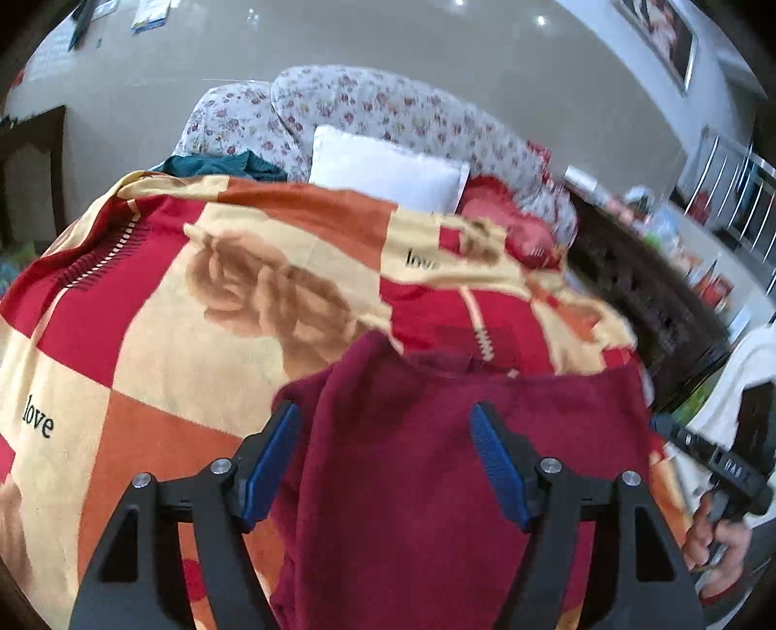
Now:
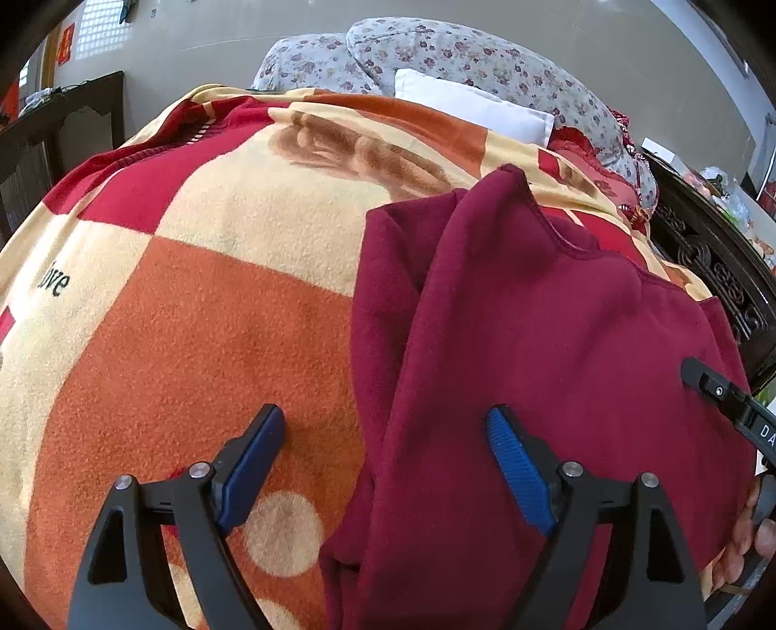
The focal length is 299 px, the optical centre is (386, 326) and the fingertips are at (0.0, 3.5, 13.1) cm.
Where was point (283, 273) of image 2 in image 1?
[214, 429]
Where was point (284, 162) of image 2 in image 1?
[199, 309]
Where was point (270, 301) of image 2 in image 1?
[210, 451]
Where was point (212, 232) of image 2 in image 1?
[157, 395]
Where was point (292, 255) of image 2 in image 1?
[217, 414]
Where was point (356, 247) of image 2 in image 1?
[260, 410]
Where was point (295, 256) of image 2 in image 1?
[220, 414]
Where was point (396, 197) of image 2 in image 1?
[287, 354]
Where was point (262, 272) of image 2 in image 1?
[200, 428]
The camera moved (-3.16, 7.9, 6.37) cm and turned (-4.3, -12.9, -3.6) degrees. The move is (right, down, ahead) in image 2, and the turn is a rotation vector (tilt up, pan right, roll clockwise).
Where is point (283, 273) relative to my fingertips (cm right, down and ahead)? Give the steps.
Match in image 1: (214, 429)
Lens distortion: too large to triangulate
Depth by eye ≈ 14.2 cm
Right of the camera ≈ -5.2 cm
Down from the camera ≈ -2.7 cm
From the fingertips = (right, down, depth) − fingertips = (-5.2, -2.7, 14.2) − (0.0, 3.5, 13.1) = (-5.2, -6.2, 1.1) cm
Between the fingers? no
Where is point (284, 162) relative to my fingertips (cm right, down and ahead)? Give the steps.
Match in image 1: (199, 309)
Lens distortion: too large to triangulate
Depth by eye ≈ 18.4 cm
Right of the camera ≈ -7.4 cm
Down from the camera ≈ -11.9 cm
From the fingertips = (right, down, depth) − fingertips = (-7.4, -11.9, 18.4) − (0.0, 3.5, 13.1) = (-7.4, -15.4, 5.3) cm
Between the fingers? no
